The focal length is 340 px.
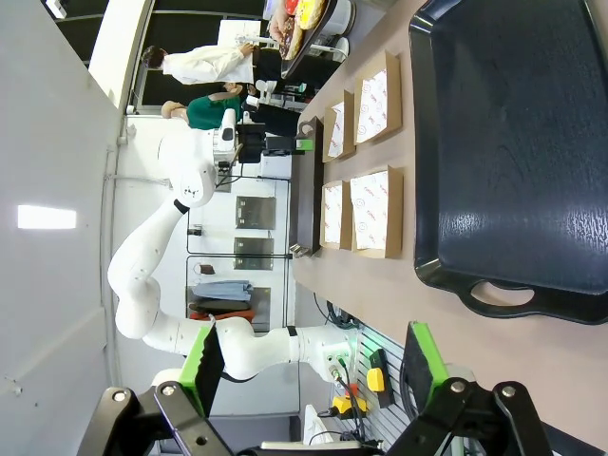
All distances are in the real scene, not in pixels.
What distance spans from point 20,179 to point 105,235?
6.151ft

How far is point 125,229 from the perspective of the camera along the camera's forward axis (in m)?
3.83

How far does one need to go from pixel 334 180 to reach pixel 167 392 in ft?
2.52

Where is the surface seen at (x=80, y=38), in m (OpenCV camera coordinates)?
(-2.736, -2.409, 3.076)

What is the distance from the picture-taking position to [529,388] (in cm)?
26.0

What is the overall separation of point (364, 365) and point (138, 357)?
3929 mm

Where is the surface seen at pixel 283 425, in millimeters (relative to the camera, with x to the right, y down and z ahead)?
(-289, 2622, 4290)

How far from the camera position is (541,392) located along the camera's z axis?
9.61 inches

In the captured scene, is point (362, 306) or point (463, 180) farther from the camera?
point (362, 306)

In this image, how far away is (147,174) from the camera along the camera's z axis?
3.88m

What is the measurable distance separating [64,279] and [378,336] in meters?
2.89

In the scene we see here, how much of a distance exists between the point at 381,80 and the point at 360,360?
74.6 cm

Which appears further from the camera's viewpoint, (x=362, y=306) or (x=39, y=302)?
(x=39, y=302)

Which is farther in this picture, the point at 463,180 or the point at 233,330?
the point at 233,330

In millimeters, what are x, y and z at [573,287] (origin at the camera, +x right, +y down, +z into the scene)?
(226, 43, 226)

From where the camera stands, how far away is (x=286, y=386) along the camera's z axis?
14.086 feet

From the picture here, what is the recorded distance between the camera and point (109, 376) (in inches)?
141.75

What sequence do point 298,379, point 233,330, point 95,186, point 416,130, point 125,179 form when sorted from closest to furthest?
point 416,130 < point 233,330 < point 95,186 < point 125,179 < point 298,379

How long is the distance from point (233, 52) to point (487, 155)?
7.346ft

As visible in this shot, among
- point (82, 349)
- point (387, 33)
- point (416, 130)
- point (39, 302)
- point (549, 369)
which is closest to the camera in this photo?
point (549, 369)

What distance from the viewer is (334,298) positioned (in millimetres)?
800

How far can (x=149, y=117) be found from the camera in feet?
12.71

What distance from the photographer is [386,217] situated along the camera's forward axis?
52.4cm
